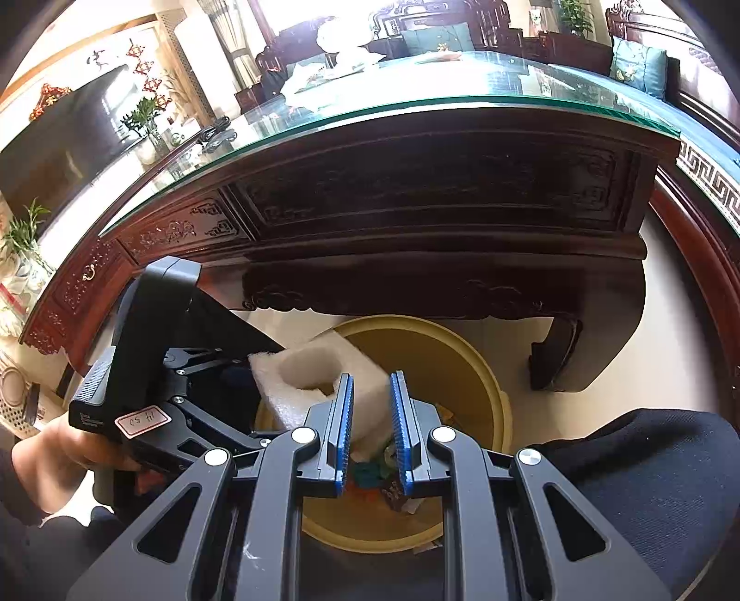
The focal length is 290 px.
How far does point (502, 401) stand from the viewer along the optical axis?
9.94 inches

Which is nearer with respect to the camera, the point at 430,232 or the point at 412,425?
the point at 412,425

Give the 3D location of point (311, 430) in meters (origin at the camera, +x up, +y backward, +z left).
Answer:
(-0.037, -0.080, 0.017)

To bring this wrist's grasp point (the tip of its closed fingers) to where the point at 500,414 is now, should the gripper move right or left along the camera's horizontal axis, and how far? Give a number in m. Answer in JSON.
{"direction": "right", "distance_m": 0.130}

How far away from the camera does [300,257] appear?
0.348 meters

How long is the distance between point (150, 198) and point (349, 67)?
26.25 inches

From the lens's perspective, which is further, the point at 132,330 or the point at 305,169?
the point at 305,169

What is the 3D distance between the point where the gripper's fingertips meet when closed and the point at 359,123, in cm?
19.5

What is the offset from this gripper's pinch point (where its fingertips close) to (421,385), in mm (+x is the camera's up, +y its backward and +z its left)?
(-84, -309, -83)

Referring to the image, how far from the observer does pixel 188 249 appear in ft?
1.370

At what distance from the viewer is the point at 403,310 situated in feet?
1.177

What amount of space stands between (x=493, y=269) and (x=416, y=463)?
257 mm

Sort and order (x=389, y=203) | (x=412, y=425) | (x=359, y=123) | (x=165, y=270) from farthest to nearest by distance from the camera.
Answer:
(x=389, y=203)
(x=359, y=123)
(x=165, y=270)
(x=412, y=425)

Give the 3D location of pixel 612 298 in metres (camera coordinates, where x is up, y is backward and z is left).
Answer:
(0.014, -0.240, -0.284)

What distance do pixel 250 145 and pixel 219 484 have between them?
11.23 inches

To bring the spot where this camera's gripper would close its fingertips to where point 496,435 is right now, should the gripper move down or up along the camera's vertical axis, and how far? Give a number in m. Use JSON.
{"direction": "down", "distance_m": 0.086}

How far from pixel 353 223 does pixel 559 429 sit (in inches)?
19.59

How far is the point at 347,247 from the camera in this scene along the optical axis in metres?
0.318

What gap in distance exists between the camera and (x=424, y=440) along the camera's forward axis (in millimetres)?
79

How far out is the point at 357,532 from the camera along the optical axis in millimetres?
234

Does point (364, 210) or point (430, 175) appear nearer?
point (430, 175)

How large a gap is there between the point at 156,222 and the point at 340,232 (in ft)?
1.110

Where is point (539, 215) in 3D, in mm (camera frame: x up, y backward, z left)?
(92, -228, -166)

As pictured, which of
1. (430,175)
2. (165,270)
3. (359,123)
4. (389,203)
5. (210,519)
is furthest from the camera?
(389,203)

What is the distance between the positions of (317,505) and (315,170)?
0.378 metres

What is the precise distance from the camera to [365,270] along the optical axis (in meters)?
0.332

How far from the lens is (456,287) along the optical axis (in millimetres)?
311
